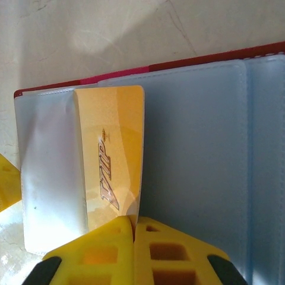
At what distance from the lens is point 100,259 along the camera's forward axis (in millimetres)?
71

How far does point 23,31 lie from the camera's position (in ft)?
0.461

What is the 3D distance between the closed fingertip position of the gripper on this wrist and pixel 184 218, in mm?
21

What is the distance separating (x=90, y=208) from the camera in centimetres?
11.1

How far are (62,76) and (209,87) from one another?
0.082 meters

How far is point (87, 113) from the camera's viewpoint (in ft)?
0.334

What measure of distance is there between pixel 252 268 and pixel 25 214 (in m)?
0.126

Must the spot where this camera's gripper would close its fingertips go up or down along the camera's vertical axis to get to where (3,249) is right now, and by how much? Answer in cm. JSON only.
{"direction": "down", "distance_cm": 6.4}

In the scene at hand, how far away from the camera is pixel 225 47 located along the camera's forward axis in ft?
0.260

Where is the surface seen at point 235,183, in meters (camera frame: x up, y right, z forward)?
(-0.014, 0.032, 0.082)

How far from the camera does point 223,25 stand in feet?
0.258

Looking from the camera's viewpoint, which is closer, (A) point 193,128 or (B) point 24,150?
(A) point 193,128

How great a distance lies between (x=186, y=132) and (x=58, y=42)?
8.8 cm

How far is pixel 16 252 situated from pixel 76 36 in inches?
7.20

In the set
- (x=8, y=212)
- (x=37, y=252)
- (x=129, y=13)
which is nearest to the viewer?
(x=129, y=13)

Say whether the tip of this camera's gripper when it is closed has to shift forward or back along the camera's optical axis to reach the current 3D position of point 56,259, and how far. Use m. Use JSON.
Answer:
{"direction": "back", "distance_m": 0.032}

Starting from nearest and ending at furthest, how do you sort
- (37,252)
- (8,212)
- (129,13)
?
(129,13), (37,252), (8,212)

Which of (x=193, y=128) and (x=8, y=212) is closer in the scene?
(x=193, y=128)

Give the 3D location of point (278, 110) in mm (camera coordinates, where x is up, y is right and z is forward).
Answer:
(10, 42, 74)

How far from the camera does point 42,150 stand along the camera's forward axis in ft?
0.420

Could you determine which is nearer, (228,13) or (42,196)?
(228,13)

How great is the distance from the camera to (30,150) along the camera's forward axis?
13.3 centimetres

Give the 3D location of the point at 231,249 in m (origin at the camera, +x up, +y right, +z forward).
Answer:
(-0.039, 0.033, 0.086)

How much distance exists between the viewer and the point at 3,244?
20.6cm

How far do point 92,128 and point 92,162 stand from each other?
16mm

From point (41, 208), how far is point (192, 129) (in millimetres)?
101

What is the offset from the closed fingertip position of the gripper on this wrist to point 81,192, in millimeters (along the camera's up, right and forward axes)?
(10, -27, 23)
